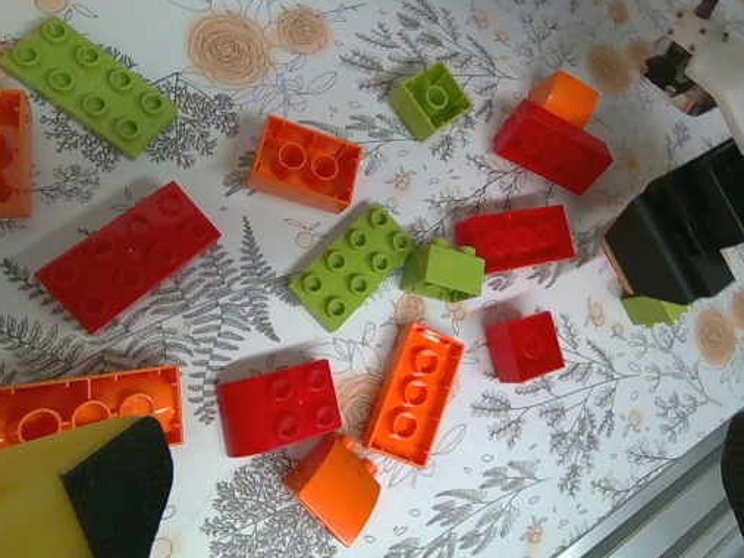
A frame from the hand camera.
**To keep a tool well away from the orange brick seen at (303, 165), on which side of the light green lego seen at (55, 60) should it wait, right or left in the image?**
left

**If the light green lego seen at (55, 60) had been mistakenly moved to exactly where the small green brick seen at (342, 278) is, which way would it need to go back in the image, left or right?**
left

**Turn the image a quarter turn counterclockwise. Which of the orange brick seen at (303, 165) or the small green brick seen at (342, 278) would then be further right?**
the small green brick

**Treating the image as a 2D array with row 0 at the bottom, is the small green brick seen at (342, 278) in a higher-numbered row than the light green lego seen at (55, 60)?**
no

